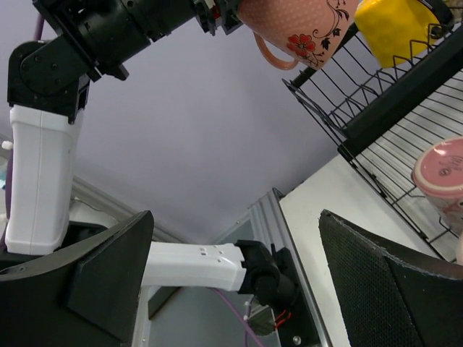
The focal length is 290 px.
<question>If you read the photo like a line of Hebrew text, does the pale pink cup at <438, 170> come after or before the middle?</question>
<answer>before</answer>
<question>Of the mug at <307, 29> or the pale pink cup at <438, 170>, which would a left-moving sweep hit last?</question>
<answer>the mug</answer>
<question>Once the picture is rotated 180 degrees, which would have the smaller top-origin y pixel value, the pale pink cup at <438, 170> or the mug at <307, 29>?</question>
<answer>the pale pink cup</answer>
